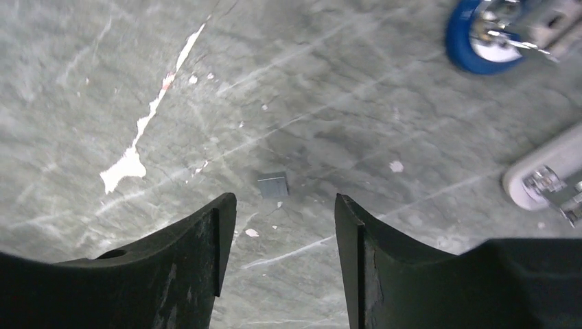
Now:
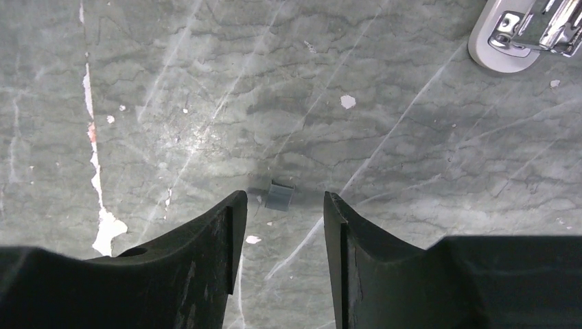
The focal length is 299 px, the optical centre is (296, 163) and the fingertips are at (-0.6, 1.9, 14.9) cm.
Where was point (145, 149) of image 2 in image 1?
[207, 120]
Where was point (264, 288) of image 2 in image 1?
[235, 274]
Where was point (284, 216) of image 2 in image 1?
[287, 222]
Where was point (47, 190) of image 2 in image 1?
[89, 107]
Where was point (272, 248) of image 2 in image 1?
[263, 246]
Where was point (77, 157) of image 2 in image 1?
[139, 95]
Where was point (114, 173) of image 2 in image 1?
[165, 124]
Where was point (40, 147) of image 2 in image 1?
[108, 67]
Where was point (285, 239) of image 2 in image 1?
[279, 244]
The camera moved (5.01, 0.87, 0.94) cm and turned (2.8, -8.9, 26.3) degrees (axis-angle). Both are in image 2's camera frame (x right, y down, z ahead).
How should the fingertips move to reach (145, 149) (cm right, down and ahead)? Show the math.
Match in image 1: (207, 120)
Lens distortion: small
Corrected for the turn = (207, 120) rotated by (-2.8, 8.9, -26.3) degrees = (248, 167)
Parallax in x = 248 - 145 = 103 px
Pixels from centre = 248 - 296 = -48 px
Depth = (focal length × move right - pixels from centre × move ahead) / parallax = (299 × 5.01 - (-48) × 0.94) / 103 = (1497.99 - (-45.12)) / 103 = 1543.11 / 103 = 15.0 cm
Right of the camera = (x - centre x) × depth / focal length = (145 - 296) × 15.0 / 299 = -7.6 cm
Down from the camera = (y - centre y) × depth / focal length = (149 - 163) × 15.0 / 299 = -0.7 cm
From the fingertips = (right, down, depth) - fingertips = (-7.6, -0.7, 15.0) - (-0.6, 1.9, 14.9) = (-7.0, -2.6, 0.1) cm
Between the fingers? no
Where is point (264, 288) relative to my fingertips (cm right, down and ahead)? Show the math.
Match in image 1: (235, 274)
Lens distortion: small
Corrected for the turn = (235, 274) rotated by (-2.8, 8.9, -26.3) degrees = (339, 295)
Parallax in x = 339 - 264 = 75 px
Pixels from centre = 339 - 296 = 43 px
Depth = (focal length × move right - pixels from centre × move ahead) / parallax = (299 × 5.01 - 43 × 0.94) / 75 = (1497.99 - 40.42) / 75 = 1457.57 / 75 = 19.4 cm
Right of the camera = (x - centre x) × depth / focal length = (264 - 296) × 19.4 / 299 = -2.1 cm
Down from the camera = (y - centre y) × depth / focal length = (288 - 163) × 19.4 / 299 = 8.1 cm
From the fingertips = (right, down, depth) - fingertips = (-2.1, 8.1, 19.4) - (-0.6, 1.9, 14.9) = (-1.5, 6.2, 4.5) cm
Between the fingers? no
